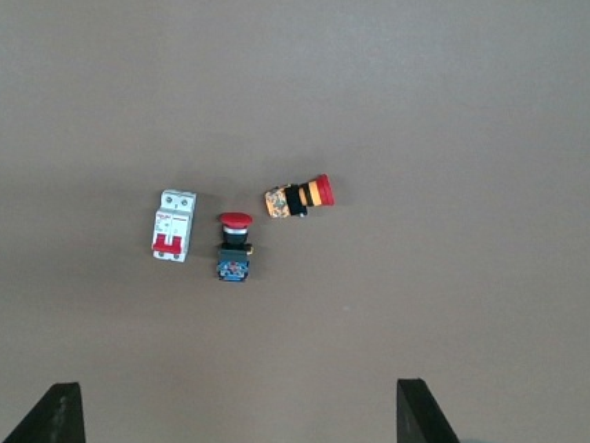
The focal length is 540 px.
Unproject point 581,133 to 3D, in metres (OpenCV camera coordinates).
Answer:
(0.341, -0.106, 0.640)

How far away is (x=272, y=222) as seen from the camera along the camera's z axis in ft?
2.130

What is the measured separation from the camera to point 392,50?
0.611 m

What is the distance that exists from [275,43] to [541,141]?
1.104 feet

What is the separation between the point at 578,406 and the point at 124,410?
59.2 centimetres

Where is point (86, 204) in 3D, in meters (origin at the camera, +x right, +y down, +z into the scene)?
(-0.253, -0.020, 0.635)

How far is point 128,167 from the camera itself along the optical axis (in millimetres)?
627

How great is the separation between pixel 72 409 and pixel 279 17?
1.765 ft

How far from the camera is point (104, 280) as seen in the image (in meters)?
0.656

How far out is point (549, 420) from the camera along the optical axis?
0.721 meters

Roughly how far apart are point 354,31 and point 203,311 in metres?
0.383

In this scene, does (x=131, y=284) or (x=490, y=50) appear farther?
(x=131, y=284)

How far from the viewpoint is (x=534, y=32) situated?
612mm

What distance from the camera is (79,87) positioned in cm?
60.5

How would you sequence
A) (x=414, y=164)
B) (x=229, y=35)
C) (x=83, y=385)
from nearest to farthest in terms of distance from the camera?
(x=229, y=35) → (x=414, y=164) → (x=83, y=385)

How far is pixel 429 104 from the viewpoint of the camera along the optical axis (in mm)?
626

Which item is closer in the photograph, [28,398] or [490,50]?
[490,50]

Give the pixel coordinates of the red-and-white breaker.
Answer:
[175, 227]
